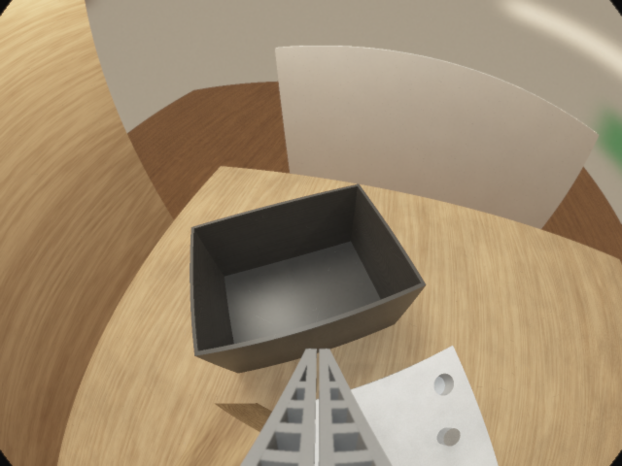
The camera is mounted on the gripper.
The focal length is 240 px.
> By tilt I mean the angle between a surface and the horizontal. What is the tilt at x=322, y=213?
90°.
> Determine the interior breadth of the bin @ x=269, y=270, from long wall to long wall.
0.104 m.
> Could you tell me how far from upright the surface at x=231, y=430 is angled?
90°.
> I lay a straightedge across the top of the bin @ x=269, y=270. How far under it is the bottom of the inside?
0.081 m.
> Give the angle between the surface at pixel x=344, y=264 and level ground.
0°.
